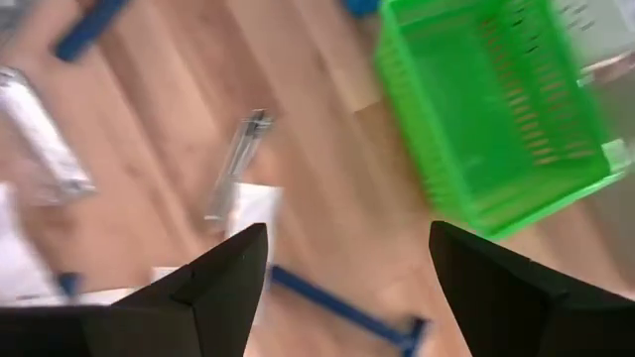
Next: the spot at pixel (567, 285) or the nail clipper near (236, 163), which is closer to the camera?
spot at pixel (567, 285)

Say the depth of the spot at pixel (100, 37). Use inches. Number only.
8.0

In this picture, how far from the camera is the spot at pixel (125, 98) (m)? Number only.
0.204

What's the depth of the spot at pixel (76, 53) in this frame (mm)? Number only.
197

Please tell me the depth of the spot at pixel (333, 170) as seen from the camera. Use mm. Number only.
225

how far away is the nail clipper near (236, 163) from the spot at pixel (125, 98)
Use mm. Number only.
81

